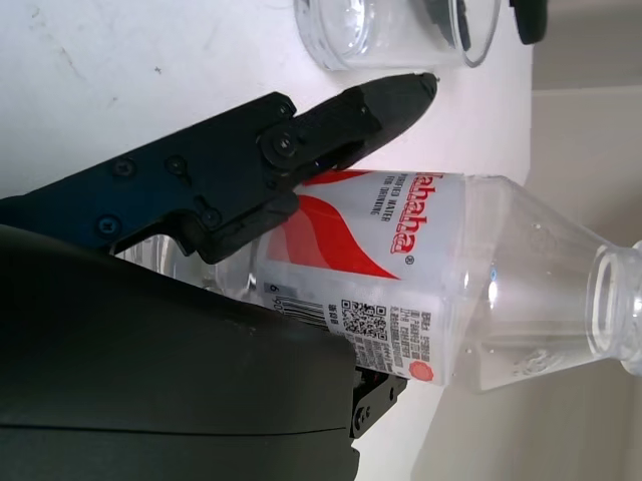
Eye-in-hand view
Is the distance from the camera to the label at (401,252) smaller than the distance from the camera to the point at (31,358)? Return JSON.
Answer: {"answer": false}
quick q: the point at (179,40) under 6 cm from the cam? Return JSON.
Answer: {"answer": false}
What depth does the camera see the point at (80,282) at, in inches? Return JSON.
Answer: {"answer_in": 1.9}
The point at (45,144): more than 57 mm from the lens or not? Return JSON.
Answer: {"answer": true}
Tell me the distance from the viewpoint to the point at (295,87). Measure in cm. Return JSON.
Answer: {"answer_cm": 20.1}
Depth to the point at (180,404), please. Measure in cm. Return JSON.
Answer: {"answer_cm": 5.7}
